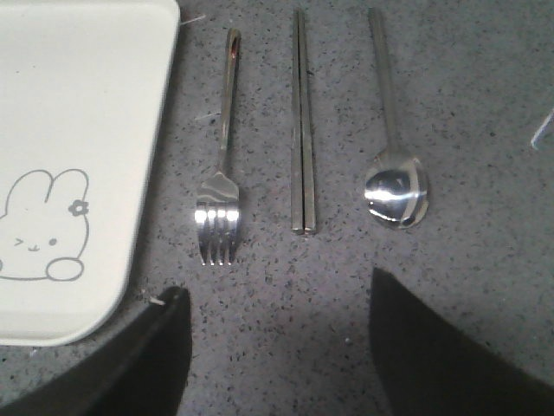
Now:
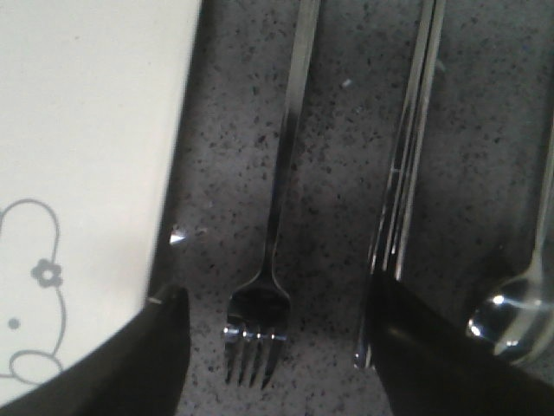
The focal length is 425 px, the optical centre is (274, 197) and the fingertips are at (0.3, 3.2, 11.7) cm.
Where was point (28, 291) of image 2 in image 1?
[64, 220]
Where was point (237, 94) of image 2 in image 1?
[196, 103]
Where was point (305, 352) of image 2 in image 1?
[258, 234]
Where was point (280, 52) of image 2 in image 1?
[218, 82]
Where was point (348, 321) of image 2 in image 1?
[285, 210]
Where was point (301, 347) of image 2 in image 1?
[255, 232]
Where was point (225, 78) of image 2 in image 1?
[189, 97]
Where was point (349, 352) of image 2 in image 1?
[289, 230]
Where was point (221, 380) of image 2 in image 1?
[199, 262]
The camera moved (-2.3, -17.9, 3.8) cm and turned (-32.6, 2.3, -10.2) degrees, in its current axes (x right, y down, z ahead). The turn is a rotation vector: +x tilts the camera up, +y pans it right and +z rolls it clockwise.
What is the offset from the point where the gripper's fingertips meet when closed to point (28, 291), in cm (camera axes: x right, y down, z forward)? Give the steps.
In image 1: (64, 220)
Lens distortion: small
With the camera's turn undone = (64, 220) rotated by (32.6, -2.3, 10.2) degrees = (25, -96)
Shift in y = -96 - 291 = -387 px
Pixels from centre = -96 - 197 = -293 px
Depth = (focal length * move down - pixels from centre * move ahead) / shift = (425 * (-17.9) - (-293) * 3.8) / (-387) = (-7607.5 - (-1113.4)) / (-387) = -6494.1 / (-387) = 16.8 cm
Right of the camera = (x - centre x) * depth / focal length = (28 - 274) * 16.8 / 425 = -9.7 cm
Down from the camera = (y - centre y) * depth / focal length = (291 - 197) * 16.8 / 425 = 3.7 cm
Offset = (right, down, depth) - fingertips = (-9.7, 3.7, 16.8) - (0.3, 3.2, 11.7) = (-10.0, 0.5, 5.1) cm
Would closing now pinch that exact spot? no
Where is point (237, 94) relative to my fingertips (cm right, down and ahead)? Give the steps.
In image 1: (196, 103)
Lens distortion: small
With the camera's turn undone = (196, 103) rotated by (32.6, -2.3, 10.2) degrees = (196, -254)
Shift in y = -254 - 94 = -348 px
Pixels from centre = -254 - 197 = -451 px
Depth = (focal length * move down - pixels from centre * move ahead) / shift = (425 * (-17.9) - (-451) * 3.8) / (-348) = (-7607.5 - (-1713.8)) / (-348) = -5893.7 / (-348) = 16.9 cm
Right of the camera = (x - centre x) * depth / focal length = (237 - 274) * 16.9 / 425 = -1.5 cm
Down from the camera = (y - centre y) * depth / focal length = (94 - 197) * 16.9 / 425 = -4.1 cm
Offset = (right, down, depth) - fingertips = (-1.5, -4.1, 16.9) - (0.3, 3.2, 11.7) = (-1.8, -7.3, 5.2) cm
Would closing now pinch that exact spot? no
